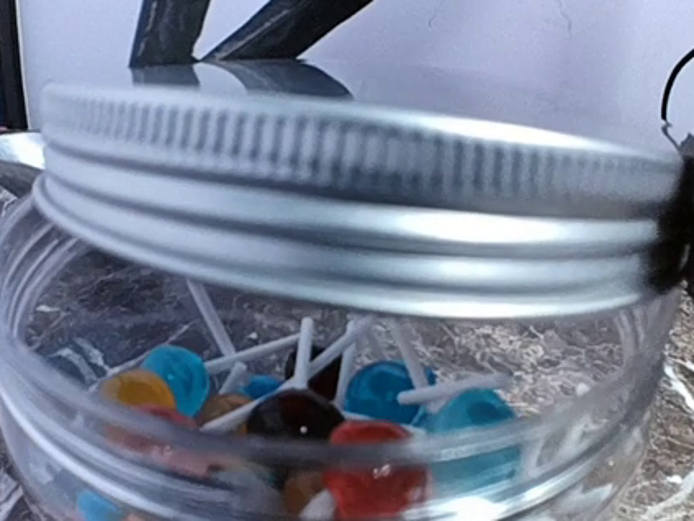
What distance is pixel column 375, row 67 from the camera at?

Roughly 0.58 meters.

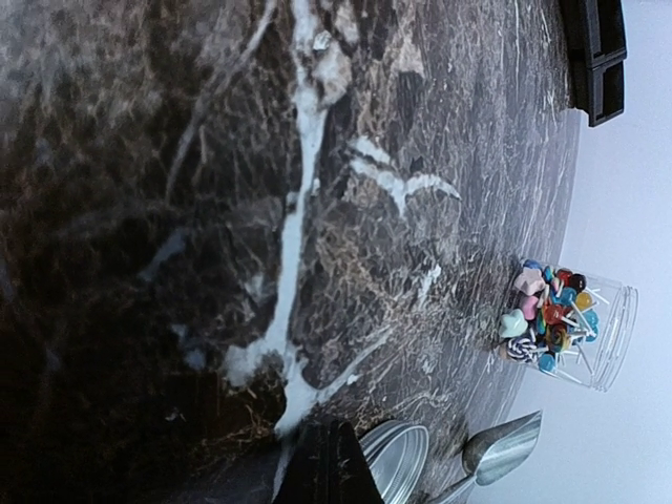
What distance is pixel column 603, row 383 from the camera at?

Roughly 0.19 meters.

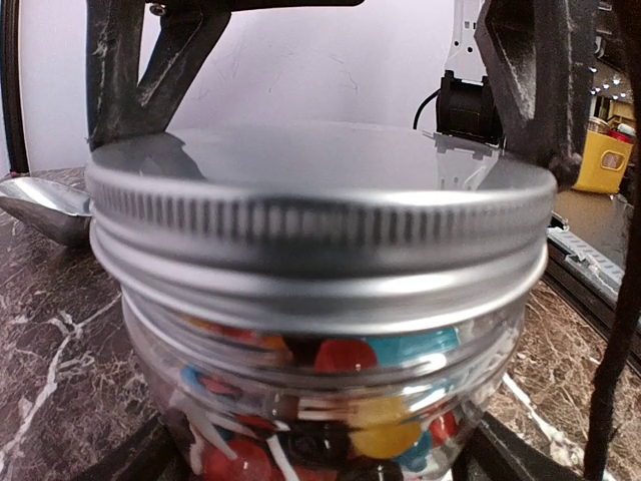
What distance is pixel column 590, row 279 from the camera at?

Roughly 0.24 meters.

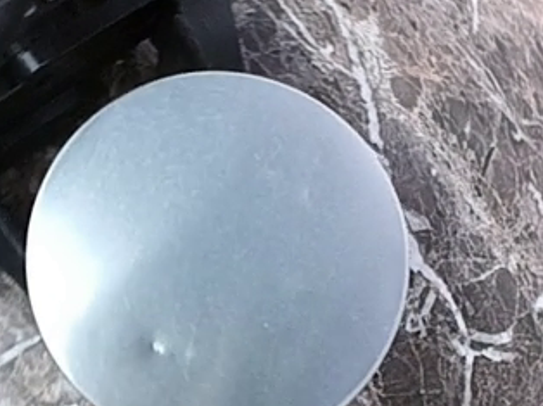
What distance is pixel column 118, row 94 from the camera at?

Roughly 0.23 meters.

